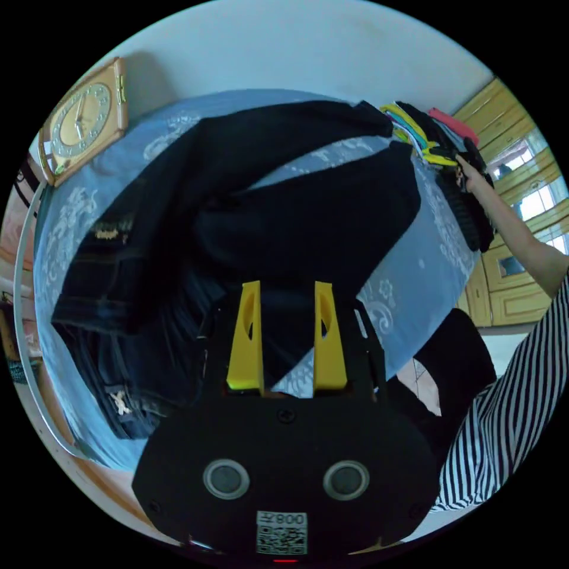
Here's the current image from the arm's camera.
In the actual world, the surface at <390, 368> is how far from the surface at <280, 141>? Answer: Approx. 640 mm
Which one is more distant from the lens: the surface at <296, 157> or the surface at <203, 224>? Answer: The surface at <296, 157>
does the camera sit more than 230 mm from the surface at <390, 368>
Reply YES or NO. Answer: YES
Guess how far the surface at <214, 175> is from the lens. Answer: Approx. 291 mm
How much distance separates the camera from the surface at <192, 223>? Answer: Approx. 280 mm
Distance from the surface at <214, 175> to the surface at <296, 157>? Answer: Approx. 227 mm
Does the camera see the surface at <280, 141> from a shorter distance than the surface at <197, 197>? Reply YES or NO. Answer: NO
